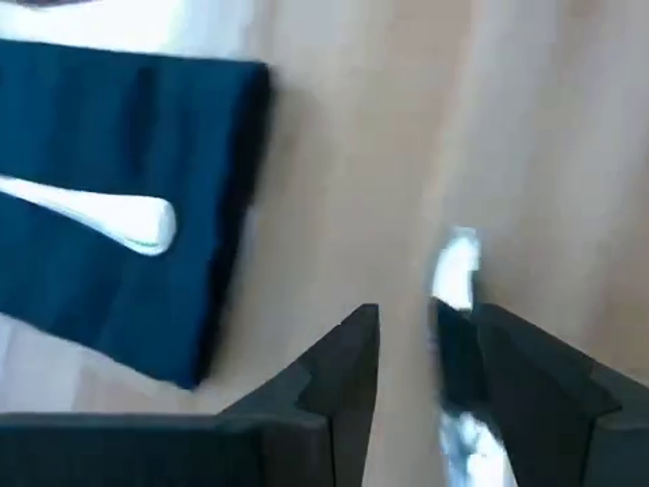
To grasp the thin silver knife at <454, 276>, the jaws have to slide right.
